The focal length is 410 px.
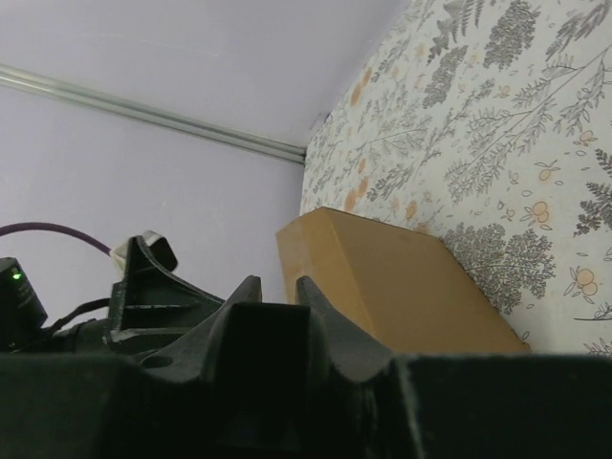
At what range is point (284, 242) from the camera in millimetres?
340

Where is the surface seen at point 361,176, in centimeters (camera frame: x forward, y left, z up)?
(59.8, -7.8, 7.6)

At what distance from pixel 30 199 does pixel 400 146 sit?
2.332 ft

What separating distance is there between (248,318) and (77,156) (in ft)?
2.929

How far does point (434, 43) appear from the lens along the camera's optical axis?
0.487 m

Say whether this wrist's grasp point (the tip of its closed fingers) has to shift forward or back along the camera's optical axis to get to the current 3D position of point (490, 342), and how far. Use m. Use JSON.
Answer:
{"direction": "forward", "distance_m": 0.113}

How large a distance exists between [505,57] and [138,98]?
742 mm

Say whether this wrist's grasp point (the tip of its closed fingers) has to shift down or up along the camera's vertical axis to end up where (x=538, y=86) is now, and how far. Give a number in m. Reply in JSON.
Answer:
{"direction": "up", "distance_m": 0.127}

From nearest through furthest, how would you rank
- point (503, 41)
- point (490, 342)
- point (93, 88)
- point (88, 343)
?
point (490, 342), point (88, 343), point (503, 41), point (93, 88)

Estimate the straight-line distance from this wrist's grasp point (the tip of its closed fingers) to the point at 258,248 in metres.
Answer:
0.772

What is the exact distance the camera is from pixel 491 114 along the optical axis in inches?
14.39

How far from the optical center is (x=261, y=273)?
2.954 feet

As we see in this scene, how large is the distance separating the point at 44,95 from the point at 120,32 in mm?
271

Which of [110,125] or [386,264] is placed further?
[110,125]

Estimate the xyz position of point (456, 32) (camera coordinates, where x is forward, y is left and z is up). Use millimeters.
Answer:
(447, -158, 208)

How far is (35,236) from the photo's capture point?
2.490ft

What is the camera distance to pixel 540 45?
0.329 meters

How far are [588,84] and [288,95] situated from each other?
61.0 centimetres

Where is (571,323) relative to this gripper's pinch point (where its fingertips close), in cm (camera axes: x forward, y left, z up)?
(10.4, -16.7, -3.6)

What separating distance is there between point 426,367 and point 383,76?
0.625m

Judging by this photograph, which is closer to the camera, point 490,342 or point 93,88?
point 490,342

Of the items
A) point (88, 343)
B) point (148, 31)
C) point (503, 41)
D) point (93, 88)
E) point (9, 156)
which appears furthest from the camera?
point (93, 88)

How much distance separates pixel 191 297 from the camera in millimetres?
276

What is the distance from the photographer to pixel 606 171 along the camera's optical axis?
0.837ft

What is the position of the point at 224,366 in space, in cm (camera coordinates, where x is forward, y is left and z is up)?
(7.3, 1.5, -2.4)

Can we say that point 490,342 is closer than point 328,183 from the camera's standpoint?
Yes

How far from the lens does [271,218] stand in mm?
944
